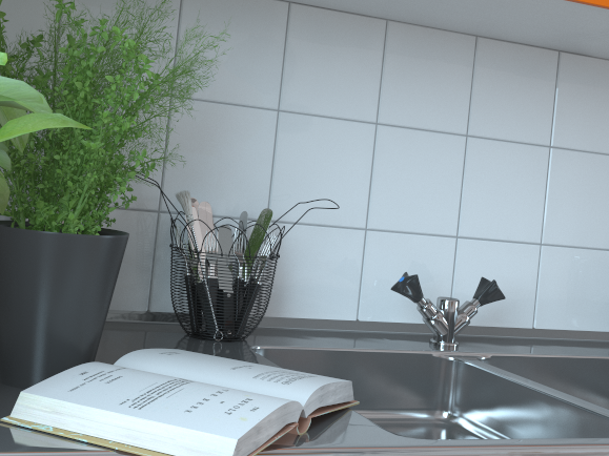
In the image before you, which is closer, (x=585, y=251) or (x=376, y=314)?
(x=376, y=314)

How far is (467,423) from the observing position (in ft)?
4.84

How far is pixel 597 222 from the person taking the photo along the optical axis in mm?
1838

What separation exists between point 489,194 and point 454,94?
20 cm

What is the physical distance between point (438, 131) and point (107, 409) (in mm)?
998

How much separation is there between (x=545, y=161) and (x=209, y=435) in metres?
1.16

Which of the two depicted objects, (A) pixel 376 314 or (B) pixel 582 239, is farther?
(B) pixel 582 239

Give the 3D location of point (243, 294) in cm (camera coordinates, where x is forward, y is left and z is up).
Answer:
(144, 9, -10)

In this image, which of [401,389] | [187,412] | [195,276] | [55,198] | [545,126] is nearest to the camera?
[187,412]

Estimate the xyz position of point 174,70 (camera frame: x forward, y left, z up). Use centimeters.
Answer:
(123, 17, 21)

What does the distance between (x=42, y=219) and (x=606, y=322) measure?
125 cm

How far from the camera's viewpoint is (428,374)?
1.51 m

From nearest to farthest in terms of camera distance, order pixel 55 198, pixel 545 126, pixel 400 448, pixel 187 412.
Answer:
pixel 187 412 → pixel 400 448 → pixel 55 198 → pixel 545 126

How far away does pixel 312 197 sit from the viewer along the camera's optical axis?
1.59 m

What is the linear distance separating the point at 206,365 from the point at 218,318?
0.42 m

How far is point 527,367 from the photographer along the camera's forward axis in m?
1.58

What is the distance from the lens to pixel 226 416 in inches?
33.0

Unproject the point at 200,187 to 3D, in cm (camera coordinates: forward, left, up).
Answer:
(151, 17, 7)

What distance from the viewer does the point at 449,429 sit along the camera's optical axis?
148 cm

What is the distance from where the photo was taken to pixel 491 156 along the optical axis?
5.67 feet

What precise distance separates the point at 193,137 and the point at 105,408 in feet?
2.38

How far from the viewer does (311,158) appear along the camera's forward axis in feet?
5.20

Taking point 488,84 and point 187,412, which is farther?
point 488,84
